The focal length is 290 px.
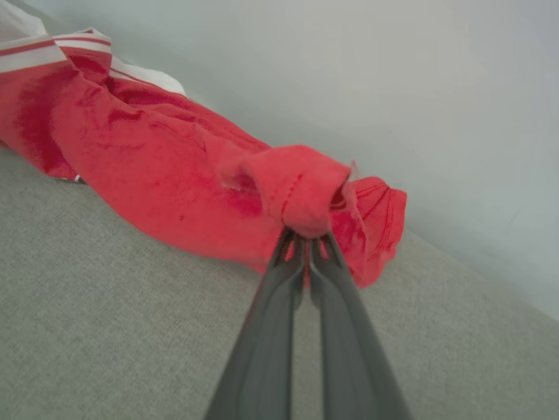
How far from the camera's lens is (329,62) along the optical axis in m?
0.358

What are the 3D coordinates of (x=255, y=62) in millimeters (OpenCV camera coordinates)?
(-36, -217, 422)

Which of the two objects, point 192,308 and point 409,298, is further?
point 409,298

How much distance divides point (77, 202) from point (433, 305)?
12.61 inches

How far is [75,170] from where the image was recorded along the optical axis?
250 millimetres

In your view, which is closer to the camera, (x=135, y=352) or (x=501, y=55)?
(x=135, y=352)

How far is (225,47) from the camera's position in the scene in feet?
1.422

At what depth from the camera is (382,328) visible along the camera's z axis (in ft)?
0.752

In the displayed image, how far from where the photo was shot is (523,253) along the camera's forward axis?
0.380 metres

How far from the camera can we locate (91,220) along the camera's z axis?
0.238 meters

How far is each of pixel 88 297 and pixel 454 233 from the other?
1.511 feet

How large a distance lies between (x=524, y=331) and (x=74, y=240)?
1.339 ft

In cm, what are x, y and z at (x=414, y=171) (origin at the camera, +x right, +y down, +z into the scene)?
(19.2, -5.5, 39.4)

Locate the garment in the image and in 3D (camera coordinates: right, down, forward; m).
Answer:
(152, 151), at (-0.102, -0.047, 0.239)

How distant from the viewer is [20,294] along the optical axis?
0.201 metres

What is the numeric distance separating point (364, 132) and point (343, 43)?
118 millimetres

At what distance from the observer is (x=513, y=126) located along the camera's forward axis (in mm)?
289

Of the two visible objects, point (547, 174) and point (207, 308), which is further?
point (547, 174)
